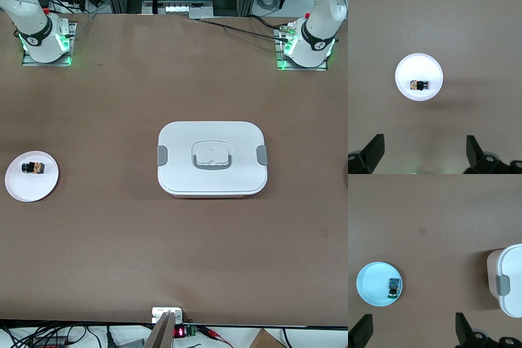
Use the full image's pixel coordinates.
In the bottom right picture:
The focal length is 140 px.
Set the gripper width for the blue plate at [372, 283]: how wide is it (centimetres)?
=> 18.7 centimetres.
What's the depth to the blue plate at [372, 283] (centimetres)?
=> 58.0 centimetres.
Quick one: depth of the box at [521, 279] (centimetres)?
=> 42.1 centimetres.
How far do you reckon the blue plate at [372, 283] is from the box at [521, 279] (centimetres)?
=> 53.4 centimetres.
